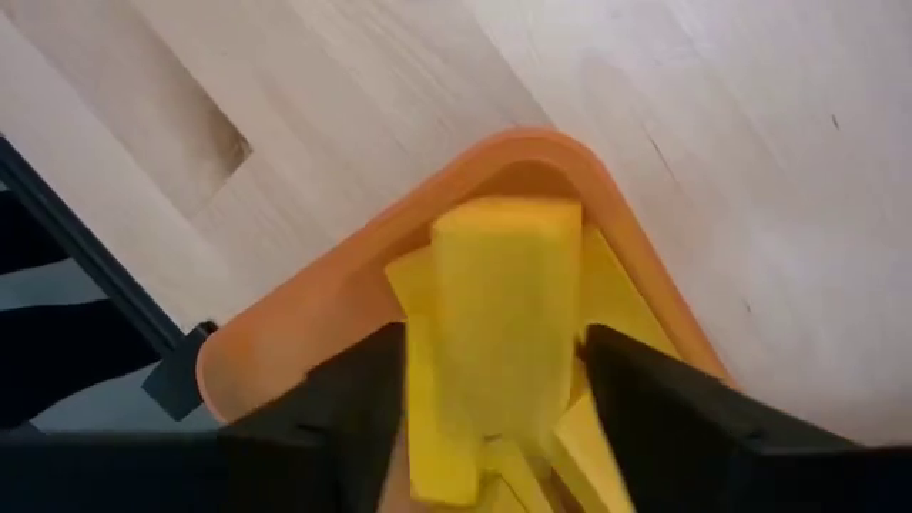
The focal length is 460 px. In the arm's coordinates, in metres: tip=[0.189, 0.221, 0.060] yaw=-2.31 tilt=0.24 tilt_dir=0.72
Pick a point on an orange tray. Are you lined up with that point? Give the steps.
Orange tray: at (334, 304)
Going straight down, the gripper lands at: (529, 251)
Offset right in the picture ≈ -0.076 m
Offset up in the picture ≈ -0.026 m
Picture right, in the arm's axes = (cos(yaw), sin(yaw)) = (cos(-2.31), sin(-2.31)) = (-0.674, -0.739)
Picture up, in the arm's axes = (-sin(yaw), cos(yaw)) = (0.739, -0.674)
Move = offset right * picture right + offset up * picture up = -0.076 * (-0.674, -0.739) + (-0.026) * (0.739, -0.674) = (0.032, 0.074) m
Target = tip + move = (0.189, 0.221) + (0.032, 0.074) = (0.221, 0.295) m
Distance to move = sqrt(0.032^2 + 0.074^2) = 0.081 m
Lined up (within 0.02 m)? 0.081 >= 0.02, so no
